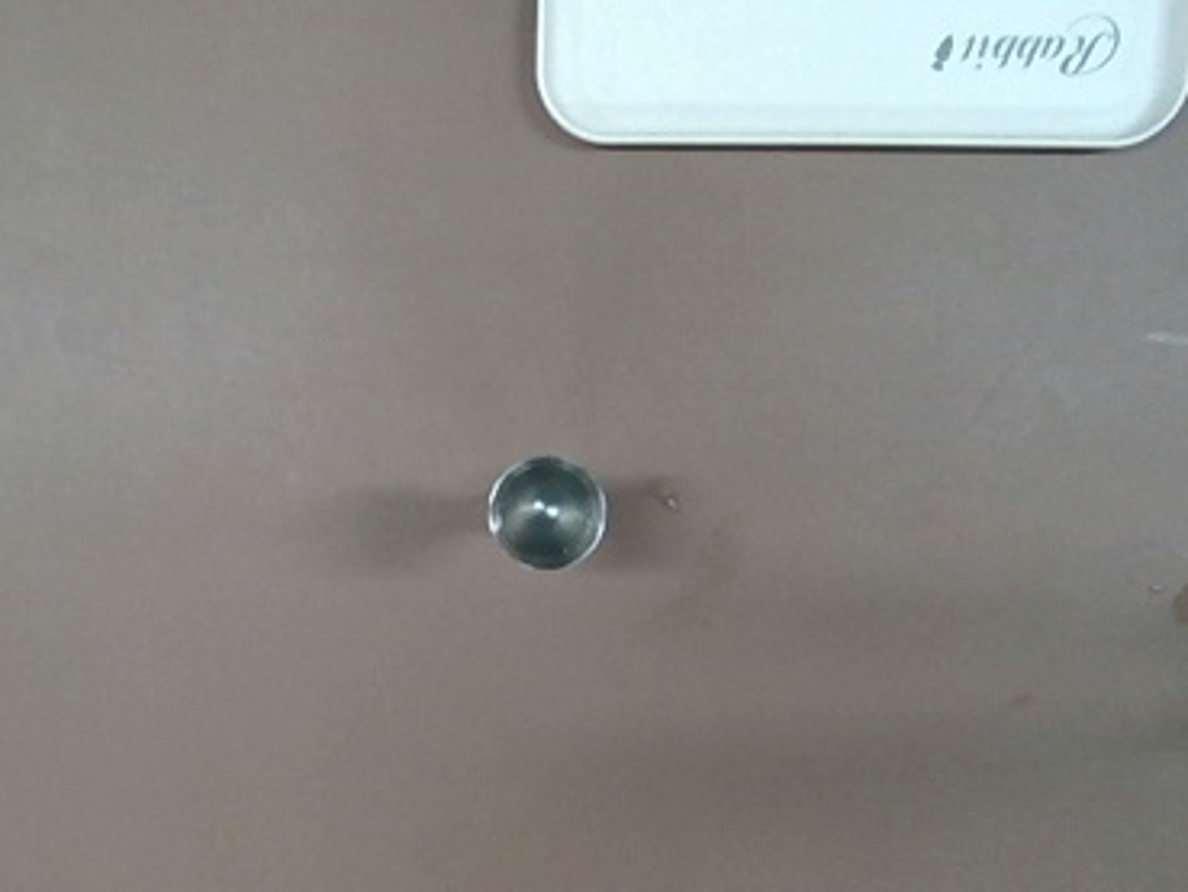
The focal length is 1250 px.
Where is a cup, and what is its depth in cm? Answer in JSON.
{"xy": [545, 510], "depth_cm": 59.5}
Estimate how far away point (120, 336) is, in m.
0.62
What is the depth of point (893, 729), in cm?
63.7
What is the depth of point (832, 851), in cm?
64.6
